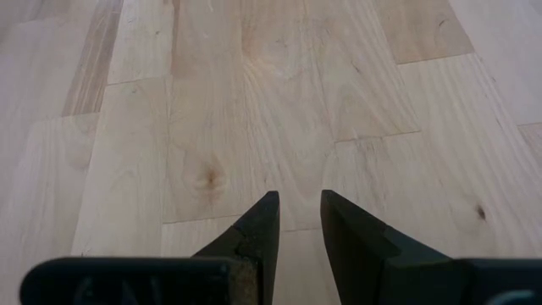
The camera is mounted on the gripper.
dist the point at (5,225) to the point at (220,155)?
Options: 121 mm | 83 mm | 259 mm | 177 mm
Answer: 121 mm
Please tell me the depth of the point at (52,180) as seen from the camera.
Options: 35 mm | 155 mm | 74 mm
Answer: 155 mm
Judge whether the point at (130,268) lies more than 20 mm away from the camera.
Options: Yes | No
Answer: Yes
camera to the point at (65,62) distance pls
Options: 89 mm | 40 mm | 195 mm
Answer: 195 mm
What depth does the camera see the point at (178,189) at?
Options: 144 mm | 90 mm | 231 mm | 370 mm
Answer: 144 mm
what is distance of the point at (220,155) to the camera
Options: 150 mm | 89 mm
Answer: 150 mm
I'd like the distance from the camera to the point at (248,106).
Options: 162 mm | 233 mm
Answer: 162 mm
